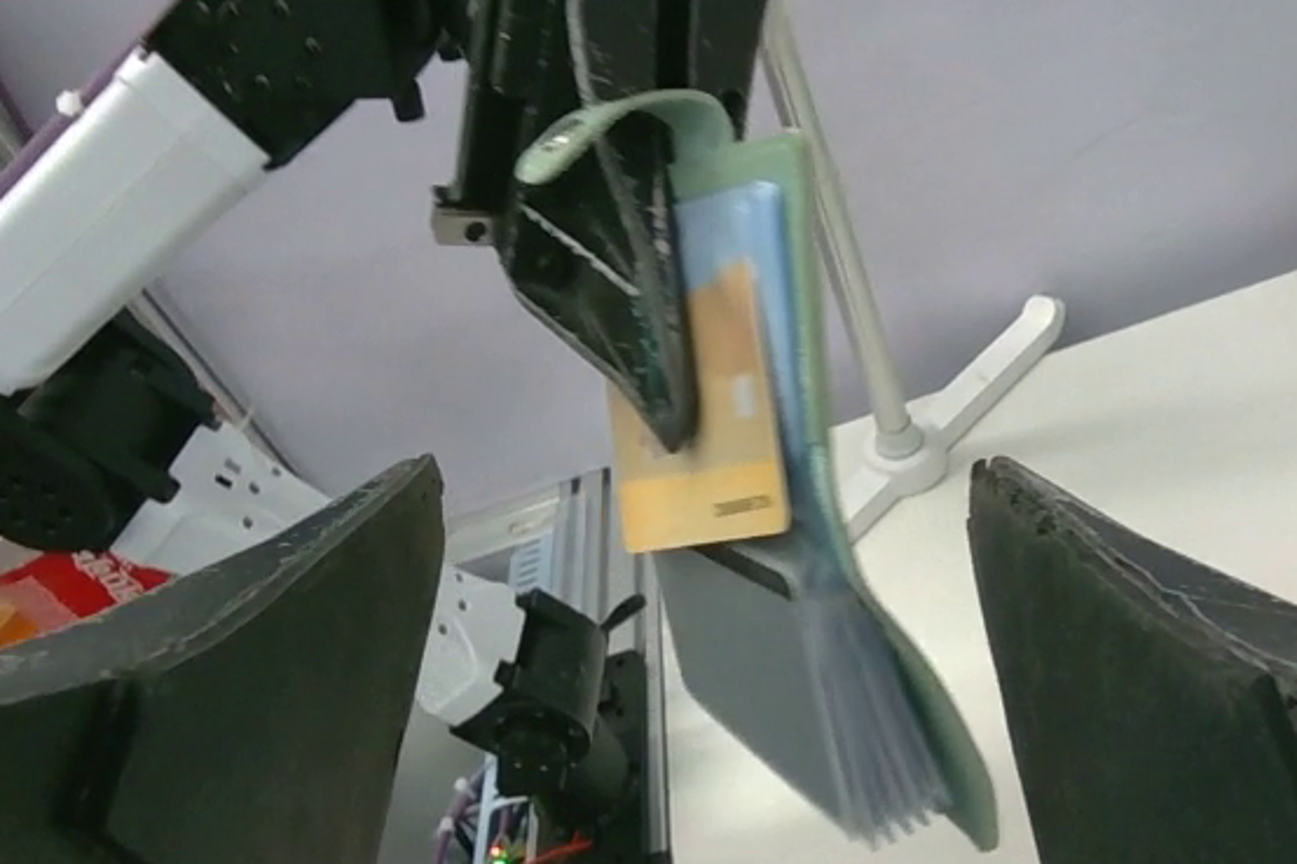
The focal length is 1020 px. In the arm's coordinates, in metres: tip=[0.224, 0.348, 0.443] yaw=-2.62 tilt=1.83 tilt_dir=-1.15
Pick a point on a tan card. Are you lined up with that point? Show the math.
Tan card: at (701, 497)
Spot straight below the gripper: (860, 800)
Error right in the picture ≈ -0.019 m
Error up in the picture ≈ 0.053 m
Picture right, in the arm's axes = (cos(yaw), sin(yaw)) = (cos(-2.62), sin(-2.62)) = (-0.867, -0.498)
Picture up, in the arm's axes = (-sin(yaw), cos(yaw)) = (0.498, -0.867)
Move = error right × picture right + error up × picture up = -0.019 × (-0.867, -0.498) + 0.053 × (0.498, -0.867) = (0.043, -0.036) m
New position = tip + move = (0.224, 0.348) + (0.043, -0.036) = (0.267, 0.312) m
Length of the move = √(0.043² + (-0.036)²) = 0.056 m
Lined up (within 0.02 m)? 0.056 ≥ 0.02, so no
